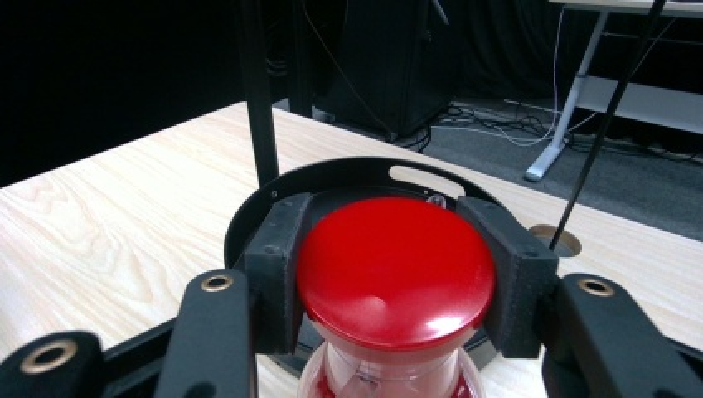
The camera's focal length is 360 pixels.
What's the range from the camera to the hourglass near column 397, row 269 (inches)? Format: JSON
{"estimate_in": 2.9}
Report the depth value at the point at column 675, row 150. I need it in inches. Format: JSON
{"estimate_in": 69.9}
I'd like the distance from the camera to the point at column 493, row 256. I need it in inches. Format: JSON
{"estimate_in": 3.1}
What's the straight distance from the hourglass near column 397, row 269 over to the point at column 493, row 256 (inches)? Format: JSON
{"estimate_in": 0.9}
Depth to the point at column 433, row 27, please. I need it in inches. Format: JSON
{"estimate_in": 64.7}
How much more distant than the point at column 529, row 206 is the point at column 344, row 25 (inches)? Format: JSON
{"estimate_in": 49.6}
how far away is the point at column 159, row 193 from the camera in this shot
I need it in inches. Format: JSON
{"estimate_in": 16.5}
